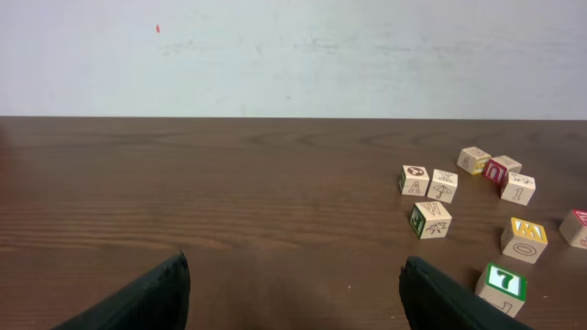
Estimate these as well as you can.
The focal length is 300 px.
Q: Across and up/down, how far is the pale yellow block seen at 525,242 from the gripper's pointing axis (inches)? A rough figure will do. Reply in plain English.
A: Move the gripper 9 inches to the right and 5 inches down.
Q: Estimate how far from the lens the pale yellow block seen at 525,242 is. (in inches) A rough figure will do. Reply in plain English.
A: Close to 12 inches.
